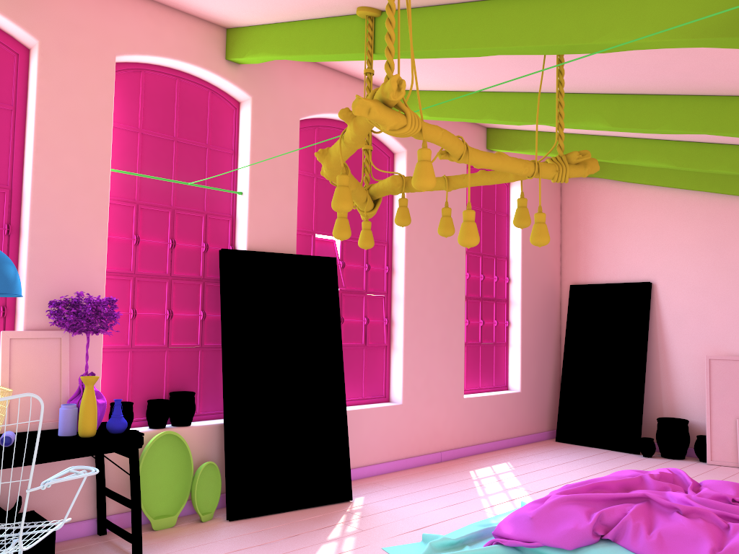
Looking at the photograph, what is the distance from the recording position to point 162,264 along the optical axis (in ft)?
17.6

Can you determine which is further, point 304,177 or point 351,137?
point 304,177

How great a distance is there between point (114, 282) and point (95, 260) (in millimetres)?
349

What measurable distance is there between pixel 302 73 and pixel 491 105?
1.83 m

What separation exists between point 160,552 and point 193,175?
3.03m

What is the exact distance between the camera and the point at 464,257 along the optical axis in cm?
783

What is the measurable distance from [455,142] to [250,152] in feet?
10.7

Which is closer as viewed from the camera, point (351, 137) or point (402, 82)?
point (402, 82)

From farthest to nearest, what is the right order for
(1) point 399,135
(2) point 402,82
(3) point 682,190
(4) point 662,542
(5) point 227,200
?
(3) point 682,190 > (5) point 227,200 > (4) point 662,542 > (1) point 399,135 > (2) point 402,82

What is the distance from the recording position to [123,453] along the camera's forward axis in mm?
4316

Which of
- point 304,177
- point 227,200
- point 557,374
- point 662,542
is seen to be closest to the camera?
point 662,542

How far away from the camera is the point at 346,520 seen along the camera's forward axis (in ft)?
16.8

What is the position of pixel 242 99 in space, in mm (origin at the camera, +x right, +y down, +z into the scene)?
(-1153, -1686, 5824)

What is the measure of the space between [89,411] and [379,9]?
10.5ft

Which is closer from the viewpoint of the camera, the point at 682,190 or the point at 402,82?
the point at 402,82

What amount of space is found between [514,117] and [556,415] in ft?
16.5

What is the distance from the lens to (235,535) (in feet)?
15.4

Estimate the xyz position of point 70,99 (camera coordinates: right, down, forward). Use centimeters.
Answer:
(-218, -135, 466)

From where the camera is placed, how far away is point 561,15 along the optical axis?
3.21 m

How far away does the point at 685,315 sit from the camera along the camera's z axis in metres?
8.13

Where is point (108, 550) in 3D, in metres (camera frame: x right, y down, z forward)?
(-1.78, 1.81, 4.36)

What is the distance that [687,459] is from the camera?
779cm

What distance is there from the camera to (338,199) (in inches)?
113
